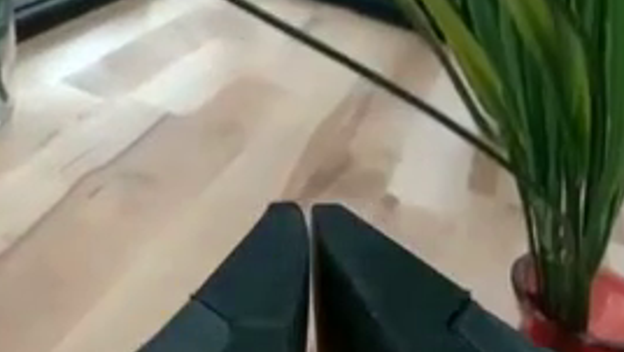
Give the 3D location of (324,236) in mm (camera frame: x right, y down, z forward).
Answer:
(1, 7, 94)

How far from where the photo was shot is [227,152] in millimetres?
451

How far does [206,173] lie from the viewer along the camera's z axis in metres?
0.424

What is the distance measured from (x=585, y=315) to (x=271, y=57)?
41.2 centimetres

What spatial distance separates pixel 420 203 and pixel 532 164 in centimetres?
26.8

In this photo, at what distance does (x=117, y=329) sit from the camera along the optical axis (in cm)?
30.8

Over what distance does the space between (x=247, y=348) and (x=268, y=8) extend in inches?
25.80

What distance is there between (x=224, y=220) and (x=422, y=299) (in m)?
0.319

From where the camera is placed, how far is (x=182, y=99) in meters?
0.497

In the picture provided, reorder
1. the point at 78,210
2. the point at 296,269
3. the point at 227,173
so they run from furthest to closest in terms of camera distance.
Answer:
1. the point at 227,173
2. the point at 78,210
3. the point at 296,269

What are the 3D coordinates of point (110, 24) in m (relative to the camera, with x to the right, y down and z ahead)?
(-0.158, -0.118, 0.571)

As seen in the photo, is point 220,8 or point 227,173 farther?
point 220,8

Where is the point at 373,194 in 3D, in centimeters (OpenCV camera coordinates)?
(3.5, 1.0, 45.4)

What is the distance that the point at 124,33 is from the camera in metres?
0.564

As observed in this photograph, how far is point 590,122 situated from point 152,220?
0.810 ft

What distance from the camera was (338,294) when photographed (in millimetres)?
87

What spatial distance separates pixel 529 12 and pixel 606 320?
10.7 centimetres

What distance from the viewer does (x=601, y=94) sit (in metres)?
0.171

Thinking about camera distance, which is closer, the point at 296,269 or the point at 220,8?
the point at 296,269

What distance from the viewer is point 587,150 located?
0.182 metres

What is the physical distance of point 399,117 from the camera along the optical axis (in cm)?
55.7

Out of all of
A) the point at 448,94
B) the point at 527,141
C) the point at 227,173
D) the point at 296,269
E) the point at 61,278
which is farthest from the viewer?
the point at 448,94

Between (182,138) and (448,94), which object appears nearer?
(182,138)
